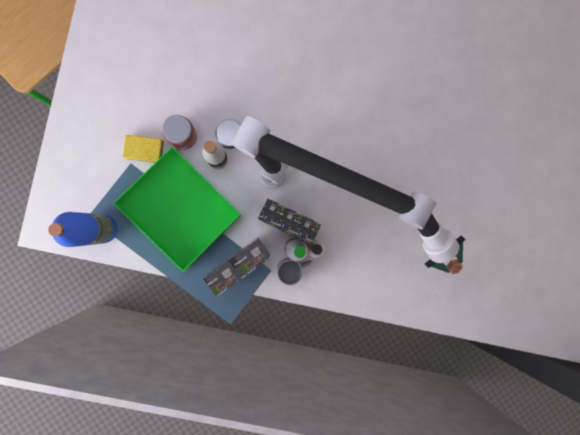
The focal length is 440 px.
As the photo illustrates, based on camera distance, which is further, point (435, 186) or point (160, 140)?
point (435, 186)

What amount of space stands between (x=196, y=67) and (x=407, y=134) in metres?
0.688

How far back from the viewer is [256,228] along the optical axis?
4.462ft

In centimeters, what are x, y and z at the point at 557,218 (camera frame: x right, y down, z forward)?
(85.8, 0.3, 142.6)

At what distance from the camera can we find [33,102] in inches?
86.32

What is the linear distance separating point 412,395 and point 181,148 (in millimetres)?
1350

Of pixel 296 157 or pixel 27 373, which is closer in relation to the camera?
pixel 296 157

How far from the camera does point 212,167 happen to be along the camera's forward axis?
1332mm

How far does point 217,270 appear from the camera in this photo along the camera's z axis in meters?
1.128

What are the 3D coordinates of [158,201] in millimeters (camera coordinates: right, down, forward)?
(-397, -49, 1338)

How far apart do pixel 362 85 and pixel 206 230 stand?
2.165ft

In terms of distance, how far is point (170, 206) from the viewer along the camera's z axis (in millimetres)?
1341

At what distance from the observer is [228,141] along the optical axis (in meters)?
1.324

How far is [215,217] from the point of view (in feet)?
4.426

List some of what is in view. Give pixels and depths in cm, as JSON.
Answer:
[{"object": "nut", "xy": [454, 266], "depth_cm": 110.8}, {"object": "box", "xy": [289, 221], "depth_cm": 115.9}, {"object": "bottle", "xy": [83, 229], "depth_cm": 108.7}, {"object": "mug", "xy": [291, 271], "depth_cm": 136.1}]

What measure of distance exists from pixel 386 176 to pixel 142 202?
0.754 m

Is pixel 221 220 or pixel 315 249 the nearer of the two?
pixel 315 249

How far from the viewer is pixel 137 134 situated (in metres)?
1.341
